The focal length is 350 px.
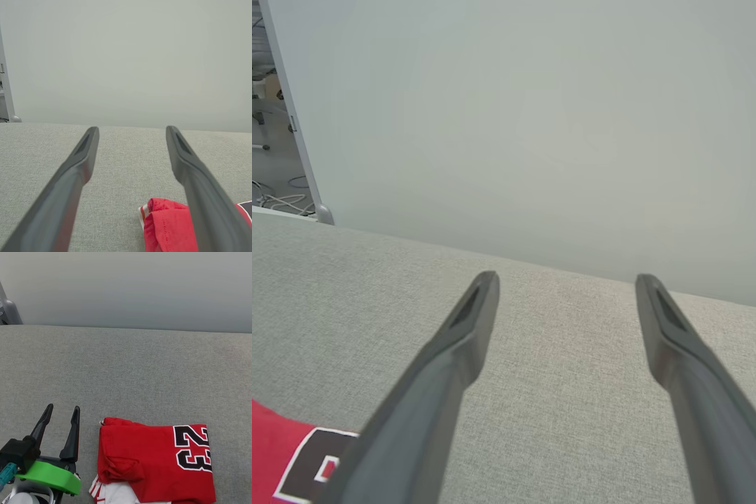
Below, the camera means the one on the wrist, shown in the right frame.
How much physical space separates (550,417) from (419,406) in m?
0.236

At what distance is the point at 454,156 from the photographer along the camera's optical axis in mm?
688

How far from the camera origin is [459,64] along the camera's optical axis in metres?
0.594

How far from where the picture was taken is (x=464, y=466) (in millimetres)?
245

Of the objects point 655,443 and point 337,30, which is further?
point 337,30

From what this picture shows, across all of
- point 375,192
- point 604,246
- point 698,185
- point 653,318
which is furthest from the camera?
point 375,192

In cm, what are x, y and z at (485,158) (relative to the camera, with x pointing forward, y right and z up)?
(66.0, -3.4, 17.8)

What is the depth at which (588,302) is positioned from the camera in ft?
1.325

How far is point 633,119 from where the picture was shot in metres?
0.511

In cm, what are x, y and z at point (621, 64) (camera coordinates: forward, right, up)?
(48.3, 17.2, 27.7)

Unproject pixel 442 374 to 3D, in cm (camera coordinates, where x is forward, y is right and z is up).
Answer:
(7.4, -1.3, -2.6)

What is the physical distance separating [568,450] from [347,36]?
761 mm

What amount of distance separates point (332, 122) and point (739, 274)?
2.864 ft

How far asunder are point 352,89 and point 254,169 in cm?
152.9

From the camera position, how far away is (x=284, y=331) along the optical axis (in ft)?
1.183

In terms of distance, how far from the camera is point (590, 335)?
0.352m

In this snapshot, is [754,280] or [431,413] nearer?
[431,413]

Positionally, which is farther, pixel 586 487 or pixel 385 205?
pixel 385 205

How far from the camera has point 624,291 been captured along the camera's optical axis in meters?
0.433

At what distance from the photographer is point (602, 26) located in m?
0.471

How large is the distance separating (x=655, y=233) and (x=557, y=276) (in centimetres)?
24.1

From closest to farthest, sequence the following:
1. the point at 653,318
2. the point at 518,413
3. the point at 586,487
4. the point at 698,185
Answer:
the point at 653,318 → the point at 586,487 → the point at 518,413 → the point at 698,185

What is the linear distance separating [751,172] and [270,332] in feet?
2.099
